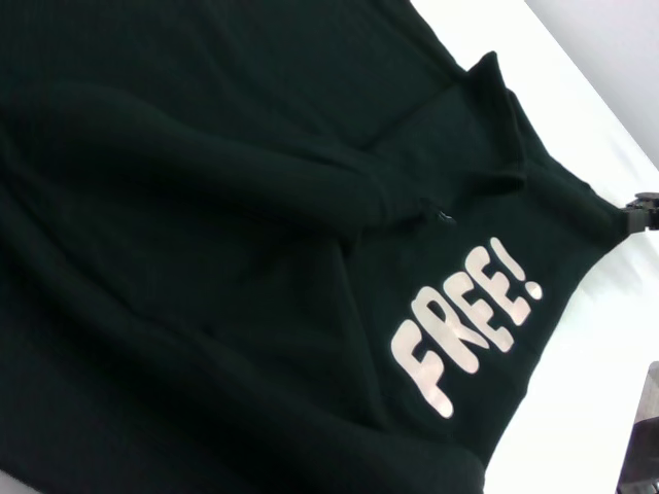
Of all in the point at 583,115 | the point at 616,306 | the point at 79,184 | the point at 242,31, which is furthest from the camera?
the point at 583,115

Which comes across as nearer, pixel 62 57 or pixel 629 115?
pixel 62 57

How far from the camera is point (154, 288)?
266 millimetres

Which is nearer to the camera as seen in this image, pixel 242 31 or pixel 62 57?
pixel 62 57

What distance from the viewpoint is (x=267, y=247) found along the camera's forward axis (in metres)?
0.315

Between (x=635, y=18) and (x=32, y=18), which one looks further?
(x=635, y=18)

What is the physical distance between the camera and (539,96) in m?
0.679

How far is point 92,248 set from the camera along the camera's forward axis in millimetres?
258

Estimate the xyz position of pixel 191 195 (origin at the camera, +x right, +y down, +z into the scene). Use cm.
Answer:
(-6.2, -2.6, 29.7)

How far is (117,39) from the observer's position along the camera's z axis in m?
0.323

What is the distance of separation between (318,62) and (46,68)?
19.4 cm

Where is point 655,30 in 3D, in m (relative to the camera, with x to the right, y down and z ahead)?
(0.413, -0.274, 0.786)

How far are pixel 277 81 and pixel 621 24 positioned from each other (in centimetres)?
60.9

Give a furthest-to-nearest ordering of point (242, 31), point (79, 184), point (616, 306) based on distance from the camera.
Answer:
point (616, 306)
point (242, 31)
point (79, 184)

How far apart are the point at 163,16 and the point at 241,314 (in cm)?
17.8

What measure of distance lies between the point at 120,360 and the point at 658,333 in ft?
1.580

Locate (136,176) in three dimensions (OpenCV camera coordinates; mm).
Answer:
(-83, -33, 282)

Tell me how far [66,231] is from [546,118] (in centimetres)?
53.8

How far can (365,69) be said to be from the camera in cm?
46.2

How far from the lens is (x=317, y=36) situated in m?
0.443

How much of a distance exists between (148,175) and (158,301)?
0.196 ft

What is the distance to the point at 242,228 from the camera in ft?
1.020

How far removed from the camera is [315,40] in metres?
0.440
